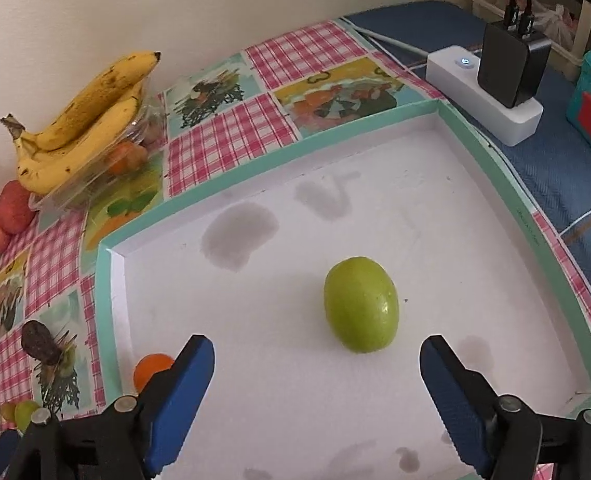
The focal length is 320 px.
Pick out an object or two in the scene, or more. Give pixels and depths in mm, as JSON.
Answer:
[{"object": "charger", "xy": [498, 91], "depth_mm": 194}, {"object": "green fruit", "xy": [361, 305], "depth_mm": 148}]

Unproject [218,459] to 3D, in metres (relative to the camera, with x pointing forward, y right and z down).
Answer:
(0.161, -0.051, 0.136)

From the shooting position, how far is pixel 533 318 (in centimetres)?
15.0

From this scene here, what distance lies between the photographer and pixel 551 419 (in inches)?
2.19

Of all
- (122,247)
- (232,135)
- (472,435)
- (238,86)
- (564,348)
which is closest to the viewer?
(472,435)

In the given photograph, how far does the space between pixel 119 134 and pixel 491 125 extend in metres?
0.344

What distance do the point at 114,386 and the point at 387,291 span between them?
0.617 ft

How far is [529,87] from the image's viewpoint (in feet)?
0.577

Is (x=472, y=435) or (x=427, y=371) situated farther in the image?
(x=427, y=371)

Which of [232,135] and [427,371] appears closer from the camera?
[427,371]

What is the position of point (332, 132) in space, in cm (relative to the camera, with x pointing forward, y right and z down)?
(20.9, 2.4, -7.4)

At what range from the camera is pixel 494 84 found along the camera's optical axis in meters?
0.194

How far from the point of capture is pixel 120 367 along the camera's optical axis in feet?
0.626

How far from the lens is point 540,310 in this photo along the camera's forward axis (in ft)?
0.493

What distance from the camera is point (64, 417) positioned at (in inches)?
8.00

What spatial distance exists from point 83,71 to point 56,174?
168 millimetres

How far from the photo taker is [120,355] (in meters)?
0.197

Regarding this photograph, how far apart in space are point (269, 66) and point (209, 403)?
346 millimetres
